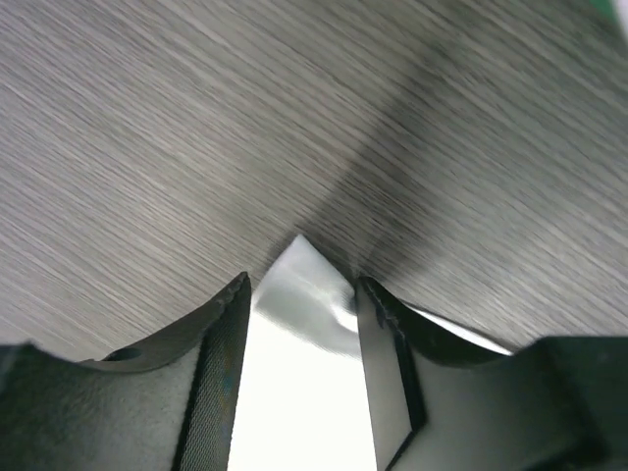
- Estimate the real-world distance between pixel x=209, y=151 and pixel x=437, y=182. Answer in cm. Format: JSON
- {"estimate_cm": 8.2}
- Depth estimate for pixel x=437, y=182, please. Answer in cm. Format: JSON
- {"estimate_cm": 12.9}
- From the camera's viewpoint, is pixel x=139, y=344 closer in than pixel x=302, y=36? Format: JSON
- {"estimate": true}
- Pixel x=185, y=42 is how far from the camera? Answer in cm. Format: JSON
- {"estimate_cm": 12.6}
- What's the camera depth reading for pixel x=290, y=41? Answer in cm. Format: JSON
- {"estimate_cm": 11.9}
